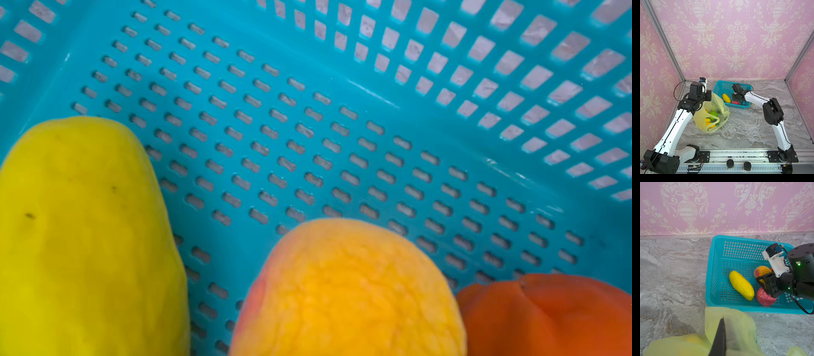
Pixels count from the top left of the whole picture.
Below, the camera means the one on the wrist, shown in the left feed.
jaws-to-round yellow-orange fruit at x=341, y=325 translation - Right: 0 cm, then up: 3 cm, then back: 2 cm.
